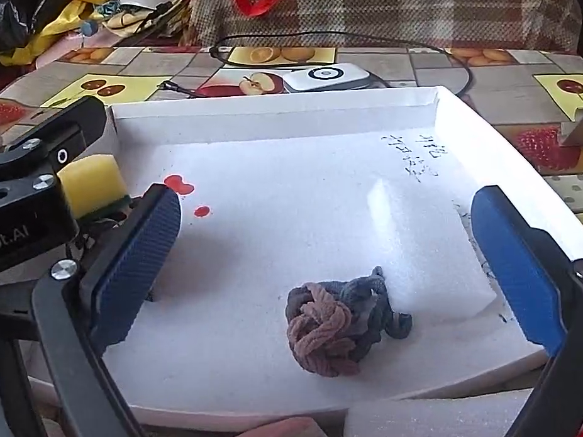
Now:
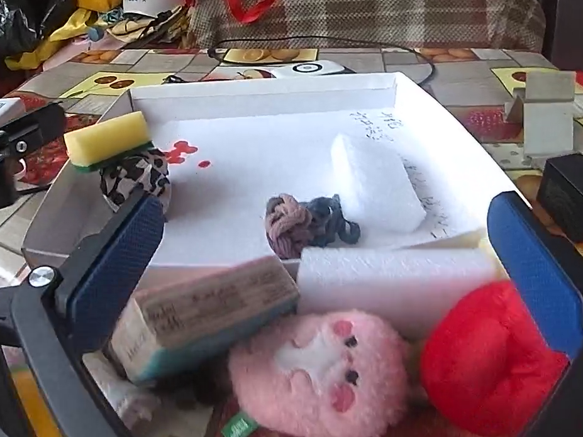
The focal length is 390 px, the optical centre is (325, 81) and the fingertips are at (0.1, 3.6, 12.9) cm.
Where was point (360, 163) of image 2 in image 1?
[406, 221]
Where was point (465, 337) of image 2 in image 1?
out of view
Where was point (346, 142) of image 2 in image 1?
[388, 191]
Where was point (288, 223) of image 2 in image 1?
[322, 337]
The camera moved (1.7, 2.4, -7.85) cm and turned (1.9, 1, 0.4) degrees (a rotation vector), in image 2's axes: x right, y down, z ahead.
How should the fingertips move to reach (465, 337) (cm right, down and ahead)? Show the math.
In image 1: out of view, so can't triangulate
Depth ~ 11.4 cm
Right of the camera ~ 5.2 cm
Down from the camera ~ 9.5 cm
From the fingertips = (right, down, depth) - fingertips = (5.2, 9.5, 11.4) - (0.1, 3.6, 12.9) = (5.1, 5.9, -1.5) cm
If I closed now, would that point be between the fingertips? no
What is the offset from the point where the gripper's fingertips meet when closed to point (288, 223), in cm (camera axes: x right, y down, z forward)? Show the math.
In image 1: (322, 337)
Lens distortion: too large to triangulate
Depth ~ 19.8 cm
Right of the camera ~ -1.9 cm
Down from the camera ~ 7.6 cm
From the fingertips = (right, down, depth) - fingertips = (-1.9, 7.6, 19.8) - (0.1, 3.6, 12.9) = (-2.0, 4.0, 6.9) cm
If I closed now, would that point be between the fingertips? no
